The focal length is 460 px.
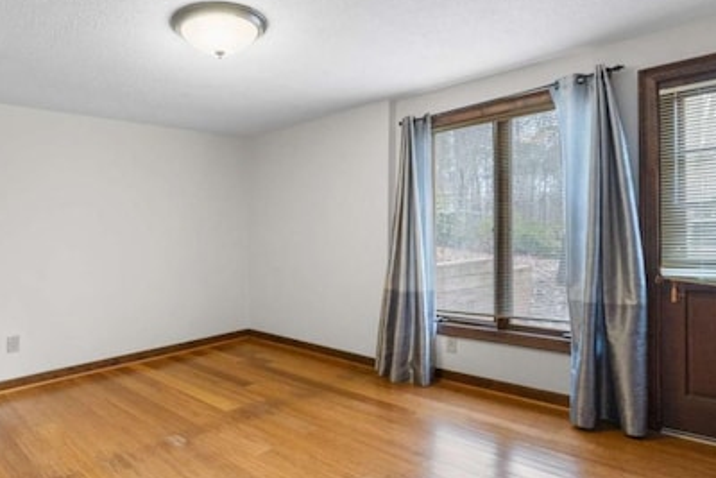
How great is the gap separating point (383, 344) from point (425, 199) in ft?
4.34

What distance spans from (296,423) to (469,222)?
6.96 feet

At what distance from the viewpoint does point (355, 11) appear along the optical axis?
245 centimetres

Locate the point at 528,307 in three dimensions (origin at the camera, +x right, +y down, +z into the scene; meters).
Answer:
(1.26, 0.52, 3.75)

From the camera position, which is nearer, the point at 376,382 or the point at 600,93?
the point at 600,93

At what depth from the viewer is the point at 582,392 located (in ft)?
10.5

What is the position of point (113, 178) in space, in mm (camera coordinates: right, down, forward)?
(-2461, -611, 4342)

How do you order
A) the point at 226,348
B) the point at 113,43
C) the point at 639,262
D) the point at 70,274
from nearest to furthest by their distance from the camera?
the point at 113,43
the point at 639,262
the point at 70,274
the point at 226,348

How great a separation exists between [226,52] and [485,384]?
3119 mm

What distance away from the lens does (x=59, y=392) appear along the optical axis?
139 inches

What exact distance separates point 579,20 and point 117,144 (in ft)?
13.0

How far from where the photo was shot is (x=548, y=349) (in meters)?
3.60

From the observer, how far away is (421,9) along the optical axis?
2.50 meters

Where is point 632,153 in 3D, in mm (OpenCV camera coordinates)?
(1736, -557, 3300)

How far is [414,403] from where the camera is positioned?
11.8 ft

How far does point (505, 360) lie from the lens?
12.5ft

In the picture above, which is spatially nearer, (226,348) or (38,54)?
(38,54)

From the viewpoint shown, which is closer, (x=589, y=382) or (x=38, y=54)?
(x=38, y=54)

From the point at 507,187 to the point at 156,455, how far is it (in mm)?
3129

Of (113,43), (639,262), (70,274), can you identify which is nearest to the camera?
(113,43)

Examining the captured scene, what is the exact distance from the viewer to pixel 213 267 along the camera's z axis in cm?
534

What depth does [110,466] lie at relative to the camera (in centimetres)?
242

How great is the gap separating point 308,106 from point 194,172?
1.65 meters
